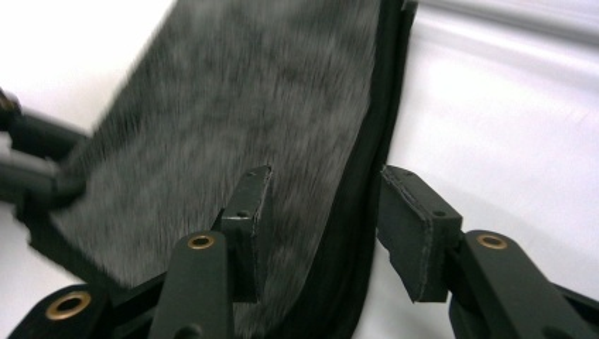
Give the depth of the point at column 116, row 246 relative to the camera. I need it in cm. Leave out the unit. 13.1
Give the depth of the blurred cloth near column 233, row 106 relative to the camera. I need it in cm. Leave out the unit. 16.8
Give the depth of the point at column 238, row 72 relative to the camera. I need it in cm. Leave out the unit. 17.5
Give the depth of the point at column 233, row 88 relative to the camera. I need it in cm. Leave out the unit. 17.2
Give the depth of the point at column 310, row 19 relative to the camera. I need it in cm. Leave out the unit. 18.2
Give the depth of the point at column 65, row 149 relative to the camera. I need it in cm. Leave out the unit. 16.0
